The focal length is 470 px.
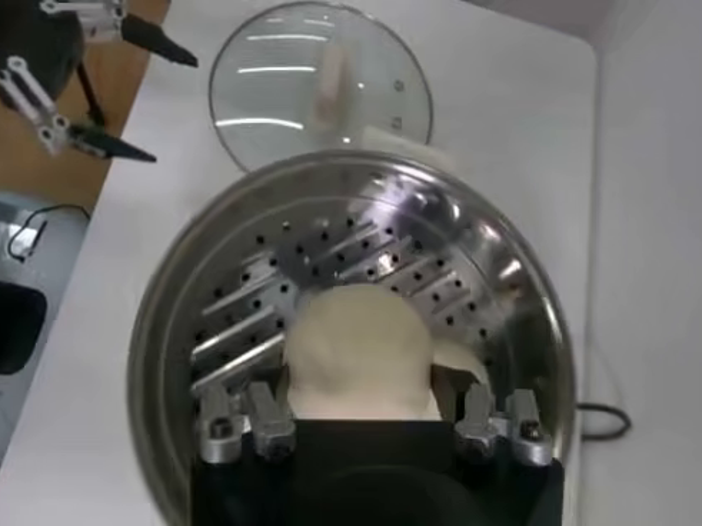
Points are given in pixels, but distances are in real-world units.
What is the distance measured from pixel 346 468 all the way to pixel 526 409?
0.066m

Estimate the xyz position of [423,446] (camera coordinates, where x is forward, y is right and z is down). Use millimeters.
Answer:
(151, 23, 59)

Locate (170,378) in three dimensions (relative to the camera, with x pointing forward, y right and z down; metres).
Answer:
(0.331, -0.129, 0.082)

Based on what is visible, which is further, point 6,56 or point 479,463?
point 6,56

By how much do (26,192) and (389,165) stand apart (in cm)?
120.6

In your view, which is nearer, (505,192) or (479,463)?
(479,463)

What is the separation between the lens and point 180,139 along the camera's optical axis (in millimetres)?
549

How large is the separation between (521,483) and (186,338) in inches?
10.71

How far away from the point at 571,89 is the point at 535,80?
0.180 feet

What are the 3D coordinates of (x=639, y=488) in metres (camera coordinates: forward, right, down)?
(0.453, 0.278, 0.217)

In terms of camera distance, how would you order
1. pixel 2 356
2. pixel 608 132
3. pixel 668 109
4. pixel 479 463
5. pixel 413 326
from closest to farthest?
pixel 479 463 < pixel 413 326 < pixel 668 109 < pixel 608 132 < pixel 2 356

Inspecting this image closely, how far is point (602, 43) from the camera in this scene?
0.714 meters

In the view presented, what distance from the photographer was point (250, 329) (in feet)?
1.195

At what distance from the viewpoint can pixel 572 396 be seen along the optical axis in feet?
1.046

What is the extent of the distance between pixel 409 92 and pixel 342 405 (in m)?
0.493

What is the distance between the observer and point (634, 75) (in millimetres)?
626

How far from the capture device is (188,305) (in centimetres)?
34.8

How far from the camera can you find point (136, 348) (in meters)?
0.277

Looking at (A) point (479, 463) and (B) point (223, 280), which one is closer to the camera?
(A) point (479, 463)

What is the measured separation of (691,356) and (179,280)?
454 millimetres

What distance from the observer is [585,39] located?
760 millimetres

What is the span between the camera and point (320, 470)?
5.51 inches

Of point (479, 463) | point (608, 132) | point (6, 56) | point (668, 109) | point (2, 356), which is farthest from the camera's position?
point (2, 356)
